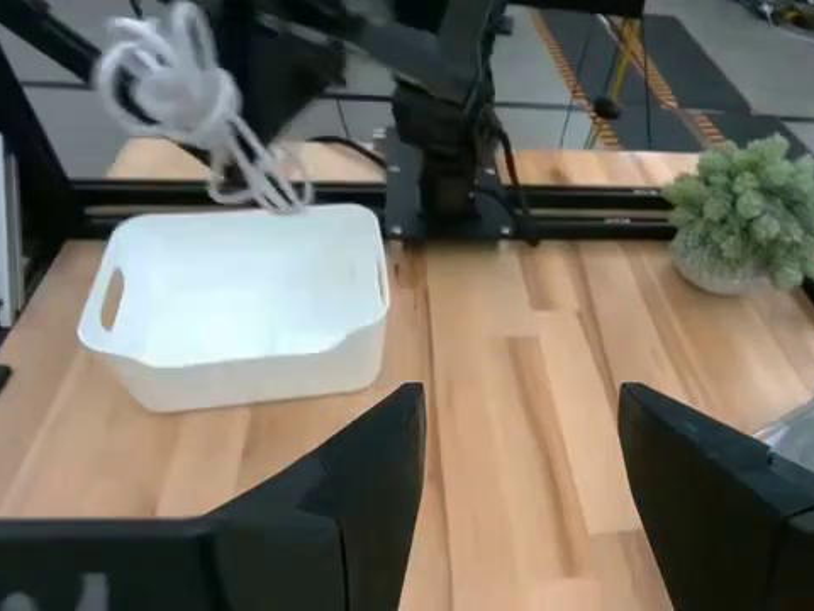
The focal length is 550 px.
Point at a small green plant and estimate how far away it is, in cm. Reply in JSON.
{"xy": [755, 209], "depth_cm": 44.9}
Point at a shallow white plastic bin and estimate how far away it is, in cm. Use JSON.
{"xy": [250, 321], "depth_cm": 45.2}
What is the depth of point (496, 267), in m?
0.542
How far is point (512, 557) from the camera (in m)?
0.352
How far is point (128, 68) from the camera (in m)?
0.265
